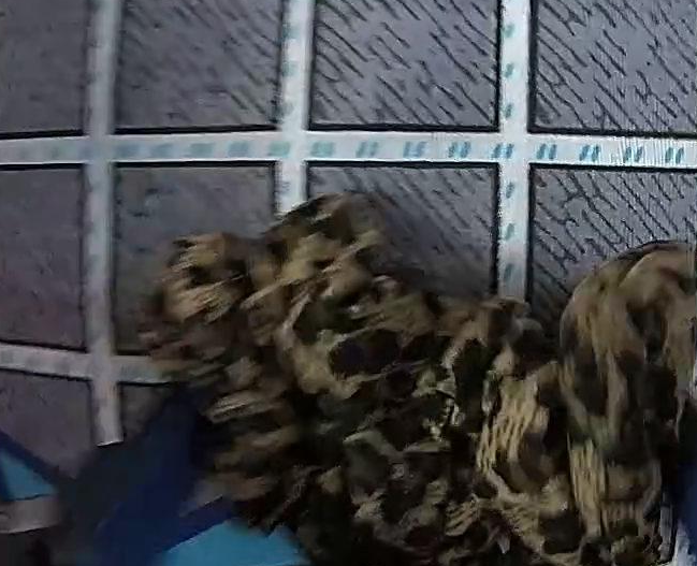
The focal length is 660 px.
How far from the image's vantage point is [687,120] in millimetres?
101

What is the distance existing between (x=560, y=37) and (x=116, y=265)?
8.8 centimetres

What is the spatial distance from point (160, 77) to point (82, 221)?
0.098 ft

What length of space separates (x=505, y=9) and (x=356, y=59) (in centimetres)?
2.7

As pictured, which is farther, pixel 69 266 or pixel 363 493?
pixel 69 266

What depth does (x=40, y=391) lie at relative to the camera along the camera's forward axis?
12.1 centimetres

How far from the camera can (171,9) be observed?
10.9 centimetres

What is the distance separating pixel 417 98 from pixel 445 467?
5.9 centimetres

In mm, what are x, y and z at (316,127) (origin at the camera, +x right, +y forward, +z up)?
(-6, 108, 26)

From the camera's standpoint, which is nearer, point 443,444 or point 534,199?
point 443,444

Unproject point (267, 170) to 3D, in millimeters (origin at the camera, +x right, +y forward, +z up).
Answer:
(-14, 110, 19)

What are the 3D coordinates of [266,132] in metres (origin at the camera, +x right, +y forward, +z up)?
(-0.014, 0.109, 0.025)

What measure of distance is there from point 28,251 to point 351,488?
0.250ft

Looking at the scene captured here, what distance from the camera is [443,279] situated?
0.358ft

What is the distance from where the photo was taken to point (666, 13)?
3.88 inches

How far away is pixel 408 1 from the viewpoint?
104 mm

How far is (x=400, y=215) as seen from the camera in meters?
0.11

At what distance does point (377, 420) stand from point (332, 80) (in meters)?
0.06

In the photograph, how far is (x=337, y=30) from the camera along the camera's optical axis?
10.6cm

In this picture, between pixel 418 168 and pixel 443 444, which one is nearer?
pixel 443 444

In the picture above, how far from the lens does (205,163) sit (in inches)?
4.38
